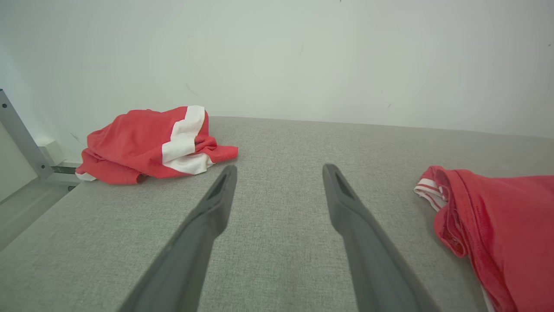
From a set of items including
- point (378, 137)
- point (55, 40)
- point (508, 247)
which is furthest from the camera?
point (55, 40)

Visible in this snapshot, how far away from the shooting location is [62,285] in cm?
17.2

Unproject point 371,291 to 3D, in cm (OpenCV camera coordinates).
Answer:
(2.8, 3.7, 6.0)

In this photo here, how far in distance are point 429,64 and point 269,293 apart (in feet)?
2.160

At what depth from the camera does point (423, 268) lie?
0.607 ft

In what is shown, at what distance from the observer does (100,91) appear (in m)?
0.631

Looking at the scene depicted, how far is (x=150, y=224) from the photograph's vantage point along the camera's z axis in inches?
8.79

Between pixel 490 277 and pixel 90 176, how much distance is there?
0.462m

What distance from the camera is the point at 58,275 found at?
0.180 meters

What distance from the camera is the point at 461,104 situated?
57.8 centimetres

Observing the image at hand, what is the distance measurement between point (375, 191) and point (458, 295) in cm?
12.3

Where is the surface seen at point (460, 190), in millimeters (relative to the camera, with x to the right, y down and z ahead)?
(184, 26, 203)

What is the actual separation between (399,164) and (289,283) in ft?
0.773

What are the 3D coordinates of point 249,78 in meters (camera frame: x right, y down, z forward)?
(-0.073, -0.241, 0.585)

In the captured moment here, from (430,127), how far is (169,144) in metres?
0.700

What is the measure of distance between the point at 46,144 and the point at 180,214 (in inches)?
34.05

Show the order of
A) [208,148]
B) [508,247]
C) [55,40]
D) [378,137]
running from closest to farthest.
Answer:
[508,247] < [208,148] < [378,137] < [55,40]

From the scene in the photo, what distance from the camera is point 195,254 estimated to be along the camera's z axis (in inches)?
2.62

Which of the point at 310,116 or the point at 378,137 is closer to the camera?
the point at 378,137

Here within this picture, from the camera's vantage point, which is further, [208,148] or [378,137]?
[378,137]

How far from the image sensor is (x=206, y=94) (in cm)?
61.4

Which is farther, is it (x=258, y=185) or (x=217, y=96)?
(x=217, y=96)

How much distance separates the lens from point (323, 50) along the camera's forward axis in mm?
537
